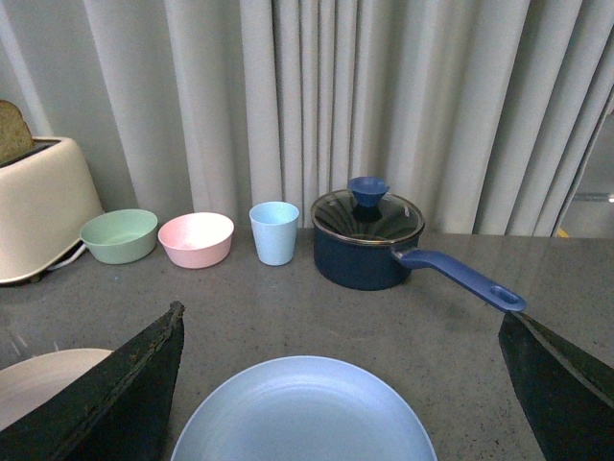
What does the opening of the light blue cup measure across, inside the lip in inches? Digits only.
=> 2.9
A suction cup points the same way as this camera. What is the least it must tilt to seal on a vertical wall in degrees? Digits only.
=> 29
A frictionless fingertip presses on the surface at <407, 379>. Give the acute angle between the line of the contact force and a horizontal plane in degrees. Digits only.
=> 90
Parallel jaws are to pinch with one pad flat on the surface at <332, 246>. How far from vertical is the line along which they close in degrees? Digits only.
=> 83
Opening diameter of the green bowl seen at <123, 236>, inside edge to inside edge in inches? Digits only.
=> 4.4
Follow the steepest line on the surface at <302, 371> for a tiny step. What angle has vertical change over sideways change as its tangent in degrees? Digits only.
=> 46
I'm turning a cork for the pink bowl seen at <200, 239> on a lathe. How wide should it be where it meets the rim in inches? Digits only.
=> 4.3
